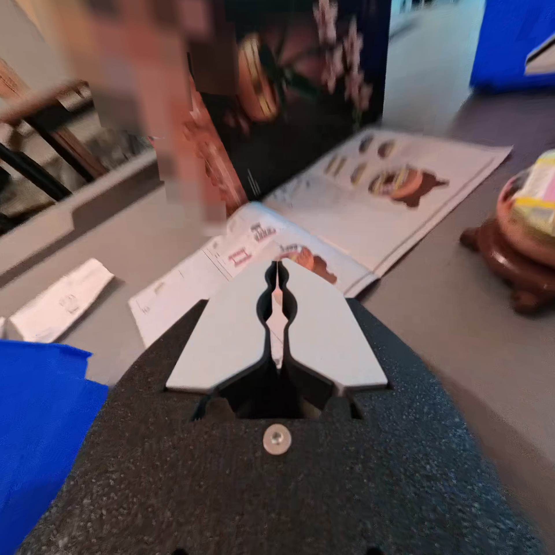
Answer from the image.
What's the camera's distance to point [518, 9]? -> 23.5 centimeters, roughly.
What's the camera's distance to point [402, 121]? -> 31.9 centimeters, roughly.
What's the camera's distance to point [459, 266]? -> 18.2 centimeters, roughly.
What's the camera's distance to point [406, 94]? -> 35.6 centimeters, roughly.
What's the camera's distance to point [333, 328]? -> 8.2 centimeters, roughly.
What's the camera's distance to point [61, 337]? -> 25.8 centimeters, roughly.
